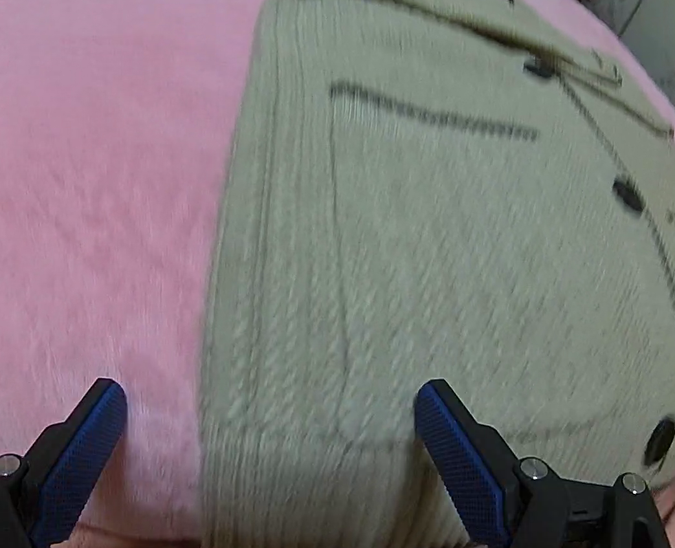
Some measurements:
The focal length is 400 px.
As for point column 457, row 190 and point column 232, row 10, the farther away is point column 232, row 10.
Point column 357, row 109 is farther from the camera than point column 380, row 246 by 4.5cm.
As the crow flies, point column 357, row 109 to point column 380, row 246 is 9.2cm.
The depth at point column 538, row 184 is 22.6cm.
Point column 151, row 530 is at a depth of 10.2cm.
